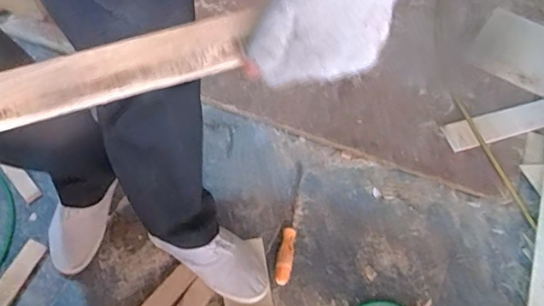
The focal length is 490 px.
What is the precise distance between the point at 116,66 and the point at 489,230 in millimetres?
760

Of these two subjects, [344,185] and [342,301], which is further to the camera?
[344,185]

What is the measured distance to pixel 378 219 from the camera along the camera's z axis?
0.922 meters

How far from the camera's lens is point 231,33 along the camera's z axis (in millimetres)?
400

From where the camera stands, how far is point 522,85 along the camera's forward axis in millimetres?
1048

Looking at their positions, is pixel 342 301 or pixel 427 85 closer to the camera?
pixel 342 301

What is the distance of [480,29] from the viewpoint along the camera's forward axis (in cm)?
114.8

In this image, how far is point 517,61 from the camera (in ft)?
3.550

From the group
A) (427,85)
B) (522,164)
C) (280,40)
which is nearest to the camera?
(280,40)

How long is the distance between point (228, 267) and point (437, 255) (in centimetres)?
36.9

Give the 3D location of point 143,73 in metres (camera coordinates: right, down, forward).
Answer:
(-0.100, -0.061, 0.377)

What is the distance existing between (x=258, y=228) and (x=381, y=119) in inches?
13.40

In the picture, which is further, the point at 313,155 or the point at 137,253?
the point at 313,155

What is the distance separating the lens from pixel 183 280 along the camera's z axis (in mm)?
842

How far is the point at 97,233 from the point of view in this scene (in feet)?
2.793

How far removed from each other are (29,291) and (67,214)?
0.488 feet

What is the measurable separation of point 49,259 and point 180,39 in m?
0.655

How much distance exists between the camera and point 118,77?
37.1 cm

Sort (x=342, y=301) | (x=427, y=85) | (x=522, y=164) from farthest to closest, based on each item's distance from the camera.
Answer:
(x=427, y=85) → (x=522, y=164) → (x=342, y=301)

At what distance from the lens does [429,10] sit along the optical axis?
1168 mm

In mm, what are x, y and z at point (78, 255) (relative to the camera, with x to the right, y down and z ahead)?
(-338, 180, 845)

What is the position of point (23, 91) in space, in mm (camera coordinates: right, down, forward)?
(-184, -46, 355)

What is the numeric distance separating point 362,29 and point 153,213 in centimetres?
49.0
